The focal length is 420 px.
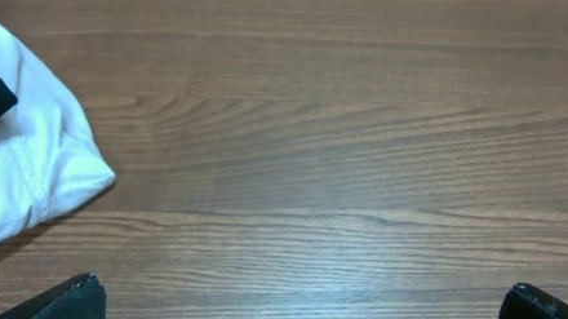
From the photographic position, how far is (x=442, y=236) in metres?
0.377

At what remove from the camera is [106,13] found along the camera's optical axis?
1.571 feet

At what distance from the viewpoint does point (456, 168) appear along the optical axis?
0.414 m

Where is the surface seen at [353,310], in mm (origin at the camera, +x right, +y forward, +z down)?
(57, 341, 123)

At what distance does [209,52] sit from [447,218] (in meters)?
0.301

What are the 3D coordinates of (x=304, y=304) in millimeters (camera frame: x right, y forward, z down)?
(17, 341, 117)

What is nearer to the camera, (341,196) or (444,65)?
(341,196)

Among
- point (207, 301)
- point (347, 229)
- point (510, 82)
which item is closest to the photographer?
point (207, 301)

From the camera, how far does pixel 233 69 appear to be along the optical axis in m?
0.453

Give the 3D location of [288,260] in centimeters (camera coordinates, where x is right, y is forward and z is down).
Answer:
(0.4, 35.7, 8.5)

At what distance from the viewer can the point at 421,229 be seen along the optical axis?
0.379 meters

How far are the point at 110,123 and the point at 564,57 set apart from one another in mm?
538

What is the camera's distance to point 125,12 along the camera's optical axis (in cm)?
48.2

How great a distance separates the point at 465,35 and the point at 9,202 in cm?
50.4

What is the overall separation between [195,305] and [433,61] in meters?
0.368

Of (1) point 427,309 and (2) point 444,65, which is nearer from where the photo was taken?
(1) point 427,309

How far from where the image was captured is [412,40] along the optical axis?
0.497 meters

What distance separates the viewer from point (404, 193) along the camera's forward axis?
0.397m

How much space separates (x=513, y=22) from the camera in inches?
20.83

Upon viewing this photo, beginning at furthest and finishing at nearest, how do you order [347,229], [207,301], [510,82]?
[510,82]
[347,229]
[207,301]

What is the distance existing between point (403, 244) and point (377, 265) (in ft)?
0.105

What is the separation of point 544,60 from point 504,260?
28.0 cm

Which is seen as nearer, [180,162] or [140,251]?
[140,251]
